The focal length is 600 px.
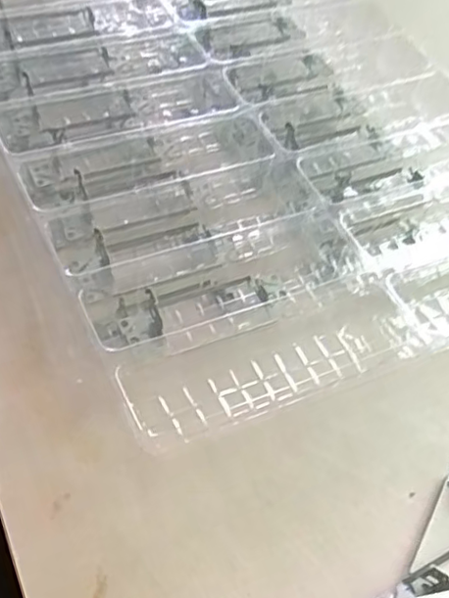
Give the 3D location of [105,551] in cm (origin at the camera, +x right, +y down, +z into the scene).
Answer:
(-6.3, 13.3, 29.2)

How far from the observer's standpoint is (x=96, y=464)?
0.323m

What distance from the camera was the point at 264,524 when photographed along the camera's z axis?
317 millimetres

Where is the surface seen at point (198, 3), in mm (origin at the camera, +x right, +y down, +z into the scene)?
(-24, -235, 548)

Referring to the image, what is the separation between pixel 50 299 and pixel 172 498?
0.160 metres

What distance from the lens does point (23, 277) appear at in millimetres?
408

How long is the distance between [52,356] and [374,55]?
36.0cm

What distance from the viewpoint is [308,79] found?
1.695 feet

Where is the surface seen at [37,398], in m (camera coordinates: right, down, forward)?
(-0.113, 0.062, 0.350)

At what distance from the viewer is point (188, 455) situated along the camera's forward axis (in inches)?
12.82

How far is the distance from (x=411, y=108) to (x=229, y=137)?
0.151m

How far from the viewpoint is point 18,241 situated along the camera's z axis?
42.3cm

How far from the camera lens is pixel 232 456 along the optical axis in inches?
13.14

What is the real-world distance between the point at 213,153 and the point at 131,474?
9.78 inches

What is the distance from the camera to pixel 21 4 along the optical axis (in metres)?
0.524

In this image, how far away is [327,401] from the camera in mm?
365
